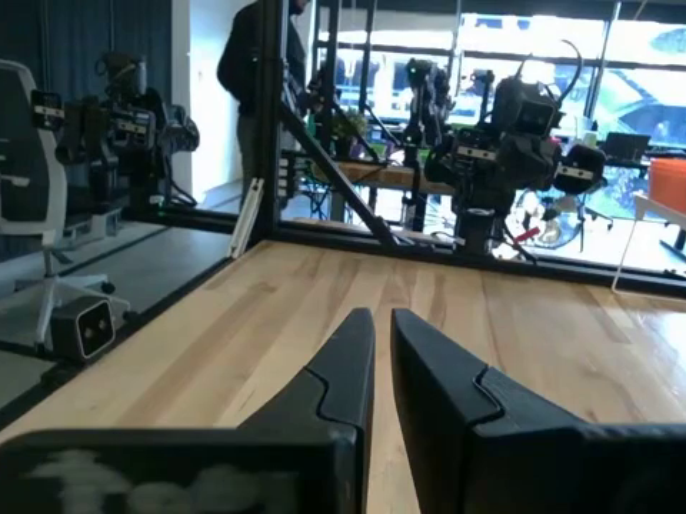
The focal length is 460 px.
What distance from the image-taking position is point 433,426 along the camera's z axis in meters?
0.075

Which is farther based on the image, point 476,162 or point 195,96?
point 195,96

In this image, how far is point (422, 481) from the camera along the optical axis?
0.274 feet

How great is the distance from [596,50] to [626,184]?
147.3cm

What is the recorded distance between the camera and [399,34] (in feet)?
14.937

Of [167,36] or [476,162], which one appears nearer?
[476,162]

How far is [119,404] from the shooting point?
372 millimetres

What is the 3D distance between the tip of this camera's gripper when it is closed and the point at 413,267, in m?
0.651

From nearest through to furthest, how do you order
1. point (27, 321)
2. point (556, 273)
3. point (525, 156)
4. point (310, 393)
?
point (310, 393) < point (525, 156) < point (556, 273) < point (27, 321)

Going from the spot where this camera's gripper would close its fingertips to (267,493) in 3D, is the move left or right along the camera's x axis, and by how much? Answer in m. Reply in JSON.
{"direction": "left", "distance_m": 0.018}

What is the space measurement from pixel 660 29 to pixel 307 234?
15.735 ft

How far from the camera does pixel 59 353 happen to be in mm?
403

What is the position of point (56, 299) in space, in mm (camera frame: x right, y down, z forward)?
(-1356, 200, 2204)

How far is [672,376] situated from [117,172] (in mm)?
869

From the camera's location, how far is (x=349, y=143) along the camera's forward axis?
1937 millimetres

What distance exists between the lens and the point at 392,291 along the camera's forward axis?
0.644 m

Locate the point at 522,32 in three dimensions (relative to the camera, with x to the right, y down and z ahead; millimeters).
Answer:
(1721, -2159, 4404)

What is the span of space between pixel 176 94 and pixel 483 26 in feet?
9.782

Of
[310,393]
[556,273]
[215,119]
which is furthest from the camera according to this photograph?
[215,119]

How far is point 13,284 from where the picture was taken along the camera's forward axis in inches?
96.72

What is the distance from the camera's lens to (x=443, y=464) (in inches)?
2.80

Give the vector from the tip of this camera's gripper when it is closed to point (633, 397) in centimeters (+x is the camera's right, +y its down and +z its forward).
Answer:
(26.6, 11.6, 32.9)

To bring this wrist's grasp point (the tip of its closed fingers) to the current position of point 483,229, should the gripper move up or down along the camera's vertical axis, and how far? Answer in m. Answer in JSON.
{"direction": "up", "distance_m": 0.064}

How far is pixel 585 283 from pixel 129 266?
2715mm

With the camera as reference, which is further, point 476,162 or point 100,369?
point 476,162

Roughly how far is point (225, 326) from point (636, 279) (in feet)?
2.077

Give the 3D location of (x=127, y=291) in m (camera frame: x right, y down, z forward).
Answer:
(-1.148, 0.187, 2.493)
